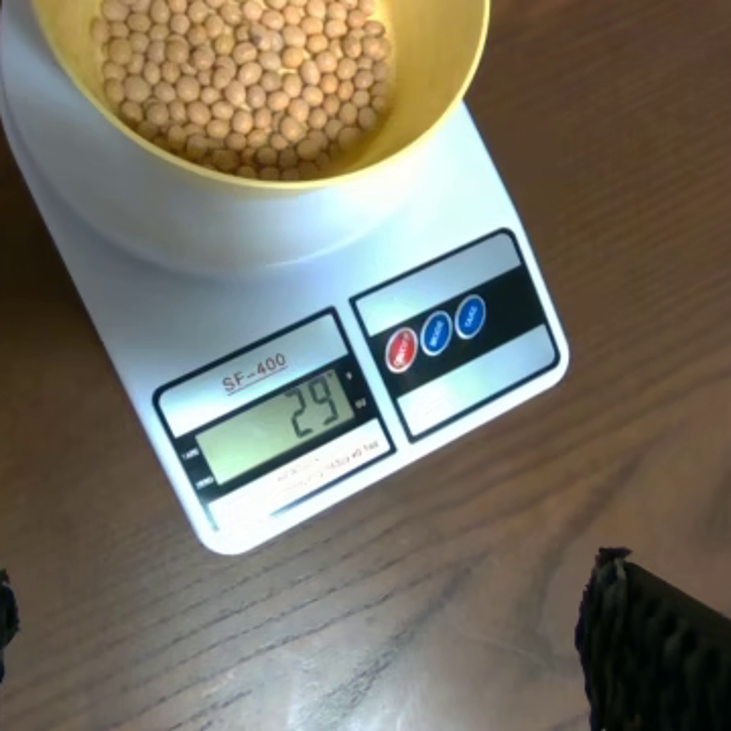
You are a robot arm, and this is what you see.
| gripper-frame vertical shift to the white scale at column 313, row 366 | Down: 3 cm |
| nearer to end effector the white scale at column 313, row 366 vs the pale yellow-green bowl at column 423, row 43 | The white scale |
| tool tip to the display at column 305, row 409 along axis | 12 cm |
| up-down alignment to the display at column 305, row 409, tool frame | Down: 4 cm |
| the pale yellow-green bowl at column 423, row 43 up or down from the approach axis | Up |
